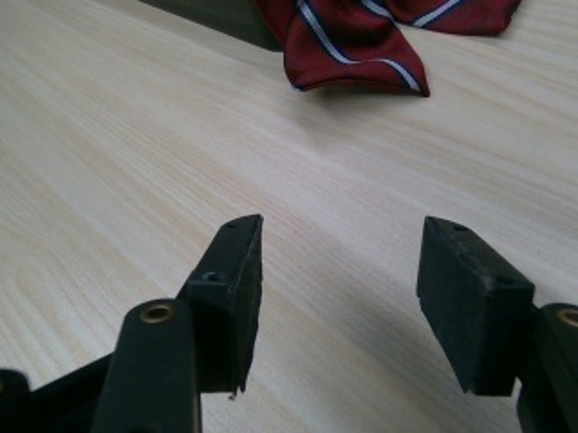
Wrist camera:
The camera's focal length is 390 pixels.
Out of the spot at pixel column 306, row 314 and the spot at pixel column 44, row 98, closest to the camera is the spot at pixel column 306, row 314.
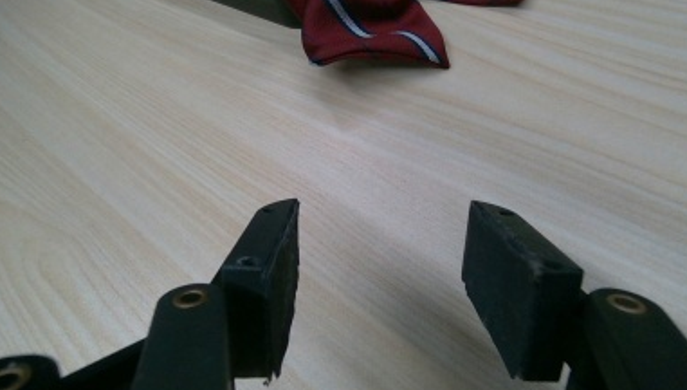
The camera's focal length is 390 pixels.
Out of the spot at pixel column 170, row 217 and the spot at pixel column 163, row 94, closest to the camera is the spot at pixel column 170, row 217.
